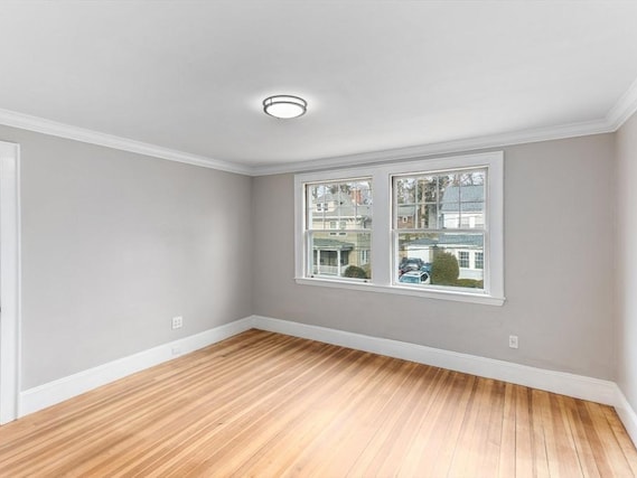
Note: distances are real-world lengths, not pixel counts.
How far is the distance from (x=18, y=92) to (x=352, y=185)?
347cm

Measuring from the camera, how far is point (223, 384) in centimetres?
341

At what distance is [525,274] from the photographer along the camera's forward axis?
3.48 meters

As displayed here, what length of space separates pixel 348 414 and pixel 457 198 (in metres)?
2.52

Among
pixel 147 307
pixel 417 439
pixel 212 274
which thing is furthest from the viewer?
pixel 212 274

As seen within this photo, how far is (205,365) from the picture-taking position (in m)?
3.85

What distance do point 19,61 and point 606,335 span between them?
477cm

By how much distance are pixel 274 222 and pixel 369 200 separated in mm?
1483

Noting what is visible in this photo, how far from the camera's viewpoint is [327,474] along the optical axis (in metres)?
2.19

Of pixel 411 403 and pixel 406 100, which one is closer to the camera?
pixel 406 100

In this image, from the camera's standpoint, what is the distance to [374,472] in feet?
7.25

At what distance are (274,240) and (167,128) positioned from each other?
2389mm

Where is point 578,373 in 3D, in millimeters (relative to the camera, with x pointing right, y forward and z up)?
(2363, 3252, -1227)

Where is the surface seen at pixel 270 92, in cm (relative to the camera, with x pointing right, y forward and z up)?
(-33, 230, 99)

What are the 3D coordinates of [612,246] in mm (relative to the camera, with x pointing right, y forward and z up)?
(2556, 3116, -69)

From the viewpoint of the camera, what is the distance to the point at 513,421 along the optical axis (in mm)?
2827

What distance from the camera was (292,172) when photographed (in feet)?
16.1

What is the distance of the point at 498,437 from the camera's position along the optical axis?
2616mm

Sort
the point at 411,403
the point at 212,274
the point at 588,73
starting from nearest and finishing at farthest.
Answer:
1. the point at 588,73
2. the point at 411,403
3. the point at 212,274

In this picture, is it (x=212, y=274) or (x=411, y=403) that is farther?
(x=212, y=274)

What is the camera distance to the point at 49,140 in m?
2.94

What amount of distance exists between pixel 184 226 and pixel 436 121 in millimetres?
3042
